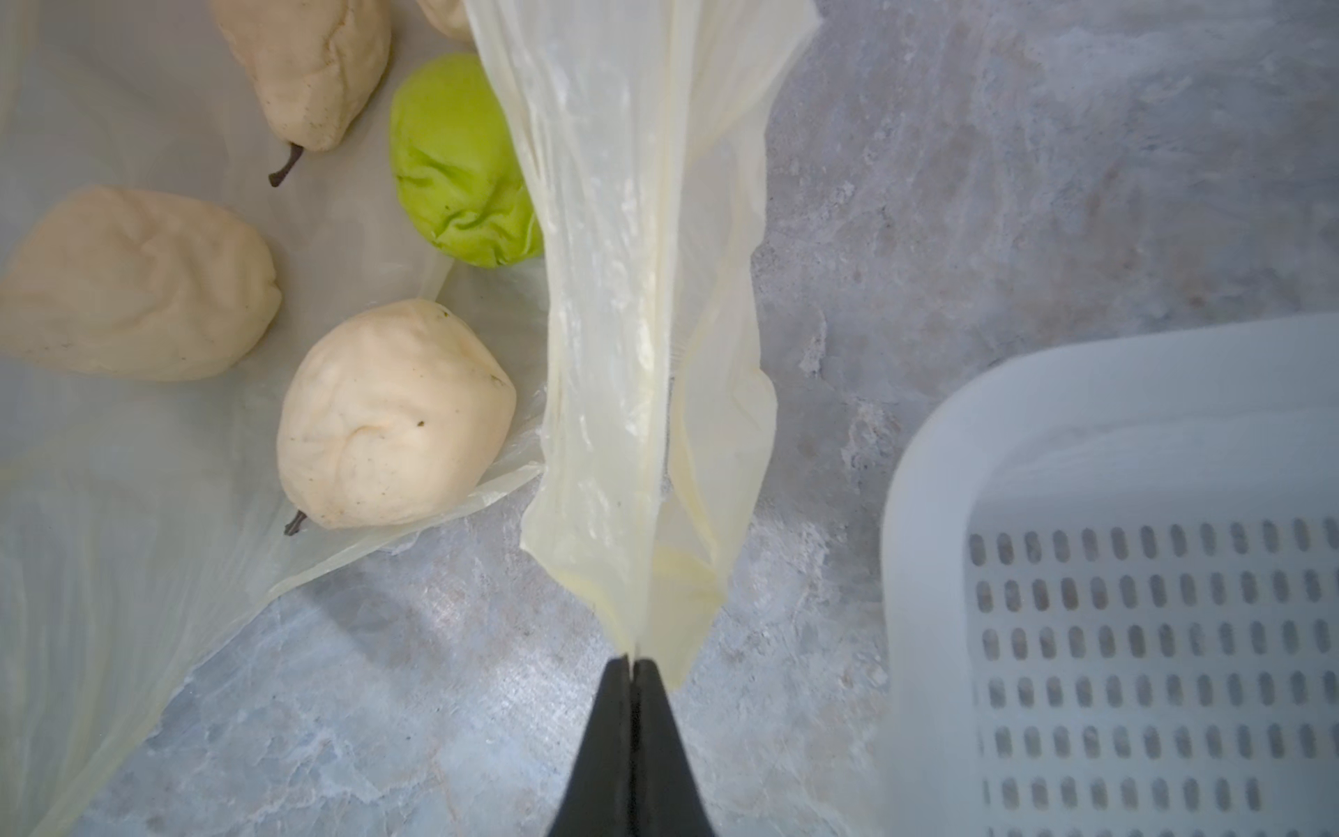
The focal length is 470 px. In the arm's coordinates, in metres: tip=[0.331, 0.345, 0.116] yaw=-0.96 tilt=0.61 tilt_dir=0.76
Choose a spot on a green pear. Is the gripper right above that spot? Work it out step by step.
Green pear: pixel (461, 165)
Spot straight below the gripper: (668, 584)
Gap right in the image ≈ -0.069 m
Gap up in the image ≈ 0.141 m
Image right, in the arm's axes = (cos(yaw), sin(yaw)) = (cos(-0.96), sin(-0.96)) = (0.574, -0.819)
Image up, in the arm's axes = (-sin(yaw), cos(yaw)) = (0.819, 0.574)
Move = gap right × image right + gap up × image up = -0.069 × (0.574, -0.819) + 0.141 × (0.819, 0.574) = (0.076, 0.137) m
New position = tip + move = (0.331, 0.345) + (0.076, 0.137) = (0.407, 0.482) m
Length of the move = √(0.076² + 0.137²) = 0.157 m
Lined up (within 0.02 m)? 0.157 ≥ 0.02, so no
